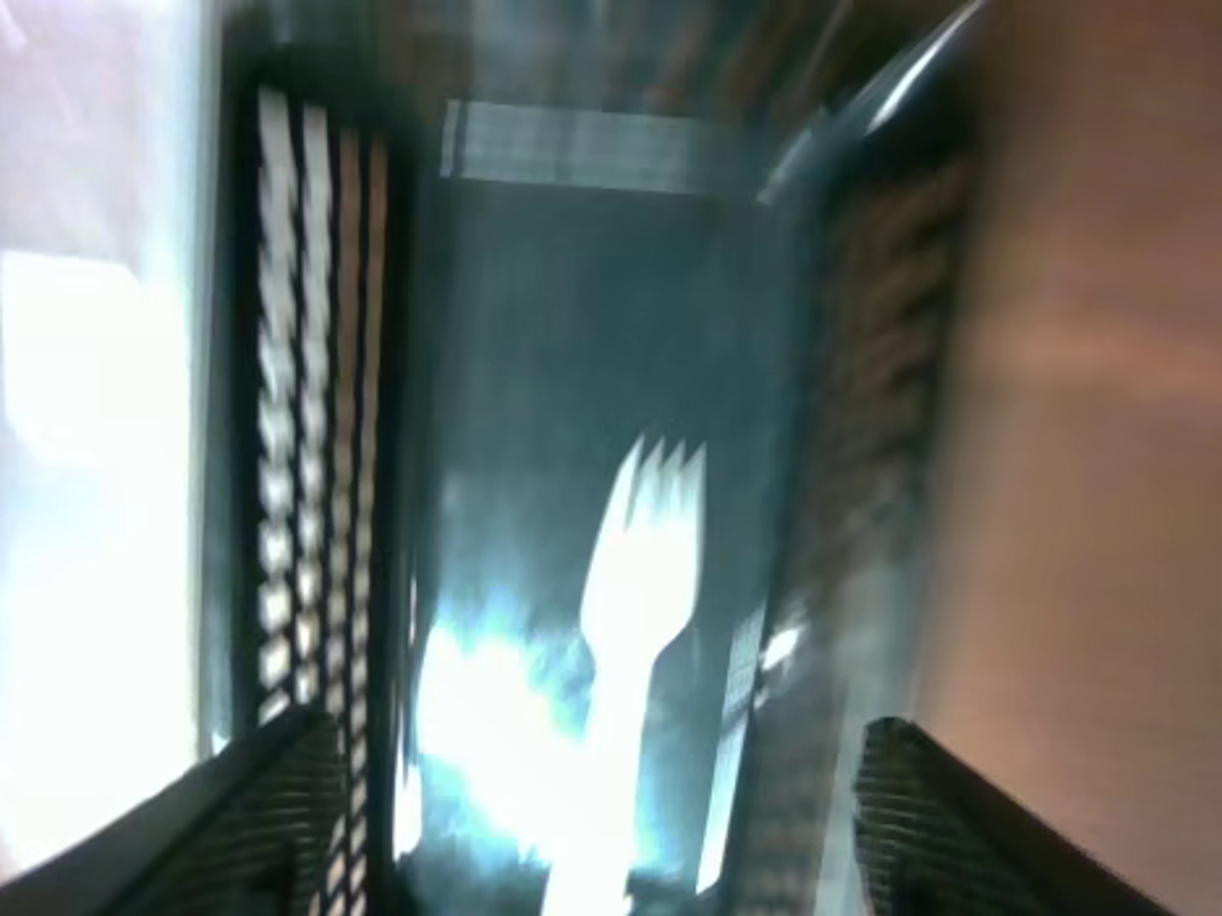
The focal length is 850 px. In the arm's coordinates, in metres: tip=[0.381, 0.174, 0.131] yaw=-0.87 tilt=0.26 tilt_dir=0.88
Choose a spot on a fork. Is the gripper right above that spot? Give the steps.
Fork: pixel (645, 561)
Spot straight below the gripper: (621, 505)
Gap right in the image ~ 0.006 m
Gap up in the image ~ -0.016 m
Image right, in the arm's axes = (cos(yaw), sin(yaw)) = (cos(-0.87), sin(-0.87)) = (0.645, -0.764)
Image up, in the arm's axes = (-sin(yaw), cos(yaw)) = (0.764, 0.645)
Move = gap right * image right + gap up * image up = 0.006 * (0.645, -0.764) + (-0.016) * (0.764, 0.645) = (-0.008, -0.015) m
New position = tip + move = (0.381, 0.174) + (-0.008, -0.015) = (0.373, 0.159) m
Length of the move = sqrt((-0.008)**2 + (-0.015)**2) = 0.017 m
Lined up (within 0.02 m)? 0.017 < 0.02, so yes
